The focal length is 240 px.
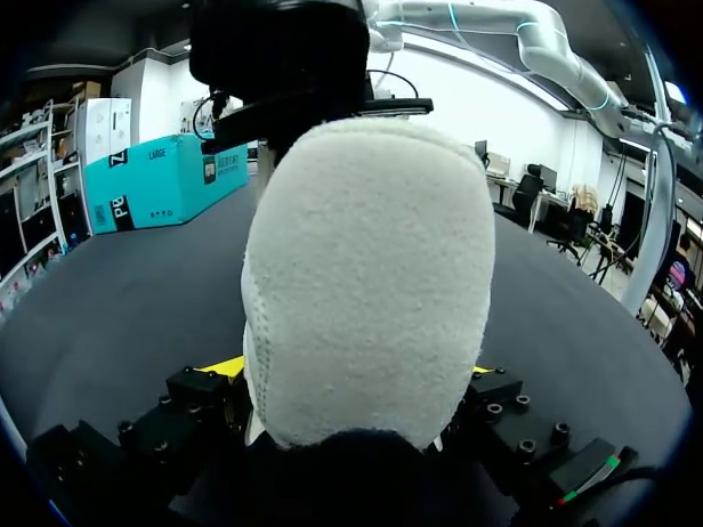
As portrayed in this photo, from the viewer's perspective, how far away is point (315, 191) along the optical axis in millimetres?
48

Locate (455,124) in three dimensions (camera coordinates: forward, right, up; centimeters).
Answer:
(277.1, 148.5, 196.2)

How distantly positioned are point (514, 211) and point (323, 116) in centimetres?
316.6

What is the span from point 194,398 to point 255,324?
3.7 centimetres

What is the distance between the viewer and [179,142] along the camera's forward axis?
273mm

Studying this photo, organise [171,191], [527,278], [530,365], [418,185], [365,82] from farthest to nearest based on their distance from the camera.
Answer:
[171,191] → [527,278] → [530,365] → [365,82] → [418,185]

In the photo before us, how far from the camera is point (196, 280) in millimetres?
197

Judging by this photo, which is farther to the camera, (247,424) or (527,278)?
(527,278)

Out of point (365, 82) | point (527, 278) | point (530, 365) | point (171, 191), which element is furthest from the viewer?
point (171, 191)

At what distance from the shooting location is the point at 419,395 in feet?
0.16

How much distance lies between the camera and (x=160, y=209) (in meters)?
0.31

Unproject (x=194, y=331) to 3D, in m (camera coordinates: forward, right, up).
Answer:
(0.141, -0.112, -0.048)

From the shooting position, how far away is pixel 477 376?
69 mm

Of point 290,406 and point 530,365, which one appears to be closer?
point 290,406

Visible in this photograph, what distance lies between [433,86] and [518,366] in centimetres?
360.8

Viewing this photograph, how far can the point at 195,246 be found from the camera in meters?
0.26

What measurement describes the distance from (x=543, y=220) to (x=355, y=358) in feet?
15.92

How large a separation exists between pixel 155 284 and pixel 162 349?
0.323 ft

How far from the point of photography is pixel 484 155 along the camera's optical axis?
211.0 cm

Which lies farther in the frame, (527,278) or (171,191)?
(171,191)

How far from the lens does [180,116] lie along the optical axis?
7.591 feet

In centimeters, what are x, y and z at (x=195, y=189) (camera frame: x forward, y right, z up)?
(35.6, -28.1, 13.5)

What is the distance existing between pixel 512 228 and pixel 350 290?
53.2 cm
